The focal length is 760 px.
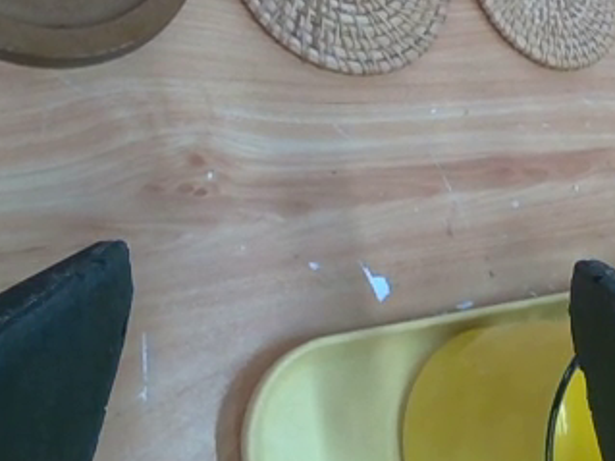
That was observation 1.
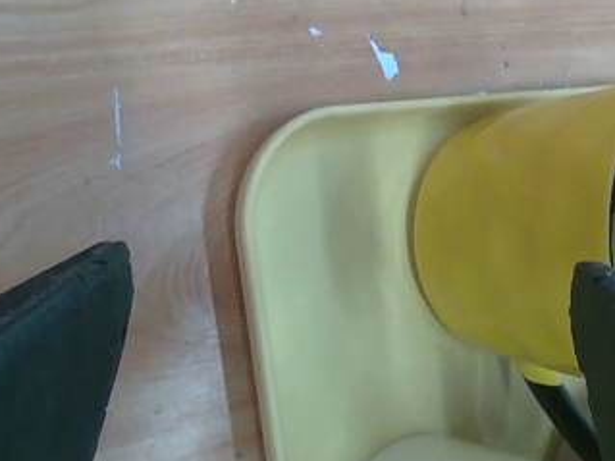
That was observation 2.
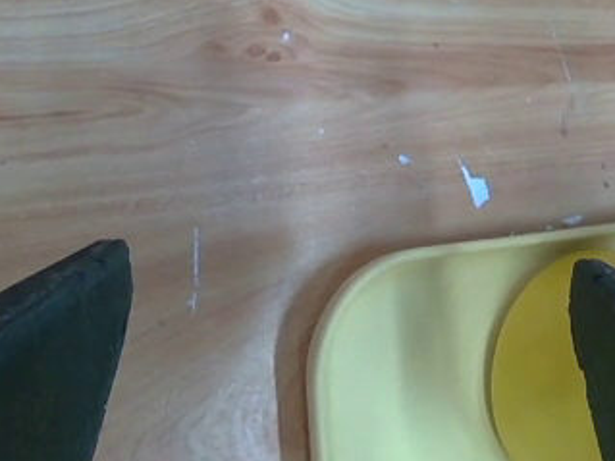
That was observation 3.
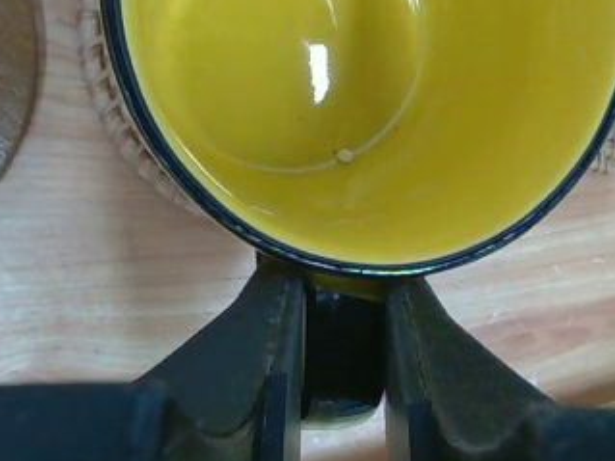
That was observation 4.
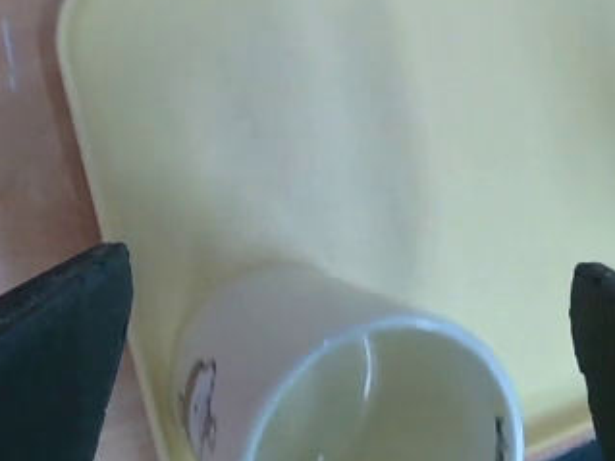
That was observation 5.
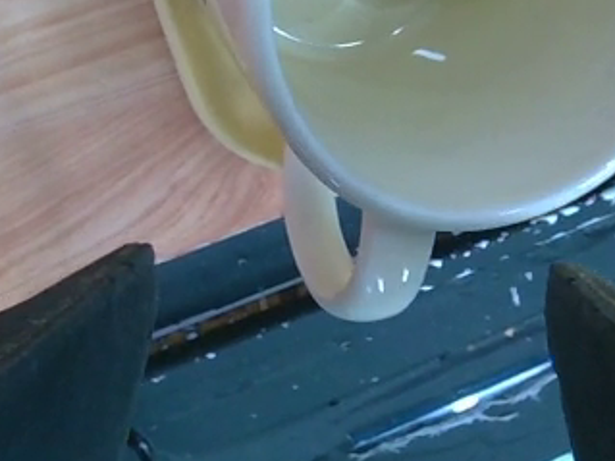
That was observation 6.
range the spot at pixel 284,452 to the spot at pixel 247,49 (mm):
195
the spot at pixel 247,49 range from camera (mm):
104
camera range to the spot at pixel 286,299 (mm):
243
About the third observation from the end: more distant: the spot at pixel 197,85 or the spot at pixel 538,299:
spot at pixel 538,299
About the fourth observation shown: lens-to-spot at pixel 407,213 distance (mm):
139
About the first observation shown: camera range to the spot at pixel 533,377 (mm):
228
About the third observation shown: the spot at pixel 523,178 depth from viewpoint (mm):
245
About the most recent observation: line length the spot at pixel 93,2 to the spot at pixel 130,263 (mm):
81
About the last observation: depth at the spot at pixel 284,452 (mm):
270
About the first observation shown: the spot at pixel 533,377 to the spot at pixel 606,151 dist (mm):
174
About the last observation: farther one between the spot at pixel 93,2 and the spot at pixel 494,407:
spot at pixel 494,407
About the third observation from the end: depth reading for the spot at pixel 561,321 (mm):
238
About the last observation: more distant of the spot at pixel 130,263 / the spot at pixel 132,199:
spot at pixel 132,199
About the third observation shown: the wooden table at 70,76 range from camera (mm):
188
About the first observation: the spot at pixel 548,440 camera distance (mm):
210
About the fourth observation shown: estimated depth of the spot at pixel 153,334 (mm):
203
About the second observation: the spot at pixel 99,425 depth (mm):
138
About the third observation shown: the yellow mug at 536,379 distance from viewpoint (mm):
217
